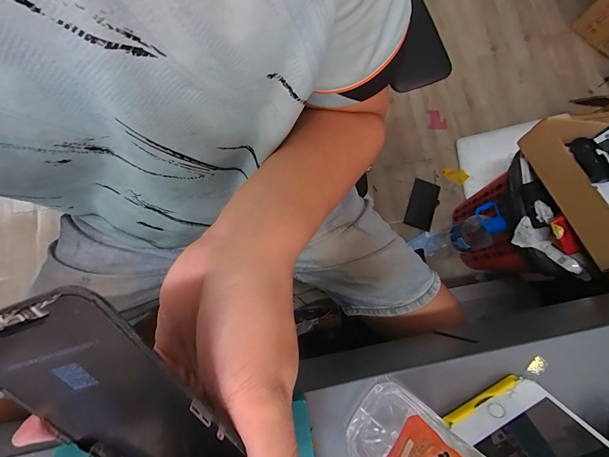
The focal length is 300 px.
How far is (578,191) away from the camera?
54.2 cm

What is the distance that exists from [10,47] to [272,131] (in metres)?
0.159

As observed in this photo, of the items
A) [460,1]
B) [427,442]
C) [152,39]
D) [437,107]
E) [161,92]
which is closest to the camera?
[427,442]

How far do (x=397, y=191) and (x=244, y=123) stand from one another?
0.896 meters

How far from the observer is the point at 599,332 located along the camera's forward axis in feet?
0.832

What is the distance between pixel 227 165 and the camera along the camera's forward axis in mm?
286

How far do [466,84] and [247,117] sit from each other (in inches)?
48.02

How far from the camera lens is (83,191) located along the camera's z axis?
30.1cm

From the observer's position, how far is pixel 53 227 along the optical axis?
3.163 feet

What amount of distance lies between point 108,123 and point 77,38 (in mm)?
63

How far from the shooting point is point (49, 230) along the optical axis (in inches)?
37.77

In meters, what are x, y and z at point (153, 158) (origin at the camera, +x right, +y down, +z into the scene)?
(-0.121, -0.056, 0.244)

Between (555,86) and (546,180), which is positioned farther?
(555,86)

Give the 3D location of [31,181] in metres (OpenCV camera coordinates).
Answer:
(-0.227, -0.040, 0.254)

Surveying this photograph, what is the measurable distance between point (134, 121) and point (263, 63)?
0.096 m

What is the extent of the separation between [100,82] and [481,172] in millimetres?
1104

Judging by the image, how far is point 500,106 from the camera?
1.169 meters

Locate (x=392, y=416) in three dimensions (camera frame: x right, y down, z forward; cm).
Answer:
(6.3, 13.5, 21.9)

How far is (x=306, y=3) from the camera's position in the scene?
174mm

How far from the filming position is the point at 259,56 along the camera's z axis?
0.626 feet

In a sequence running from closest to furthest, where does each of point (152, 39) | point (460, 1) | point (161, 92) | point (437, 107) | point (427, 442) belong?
1. point (427, 442)
2. point (152, 39)
3. point (161, 92)
4. point (437, 107)
5. point (460, 1)

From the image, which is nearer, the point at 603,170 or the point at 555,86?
the point at 603,170

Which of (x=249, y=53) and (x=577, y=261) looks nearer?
(x=249, y=53)
